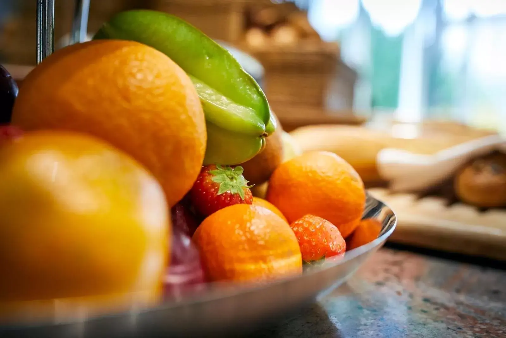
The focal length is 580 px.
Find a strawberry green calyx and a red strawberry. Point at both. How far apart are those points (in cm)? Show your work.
Strawberry green calyx: pixel (230, 180), depth: about 31.8 cm
Red strawberry: pixel (219, 189), depth: about 31.0 cm
Difference in the image plane: about 0.7 cm
Depth difference = 31.8 - 31.0 = 0.8 cm
Distance = sqrt(difference in the image plane^2 + depth difference^2) = sqrt(0.7^2 + 0.8^2) = 1.1 cm
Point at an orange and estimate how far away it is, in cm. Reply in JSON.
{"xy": [121, 107], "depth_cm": 24.3}
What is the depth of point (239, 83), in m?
0.301
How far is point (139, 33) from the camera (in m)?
0.303
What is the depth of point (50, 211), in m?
0.206
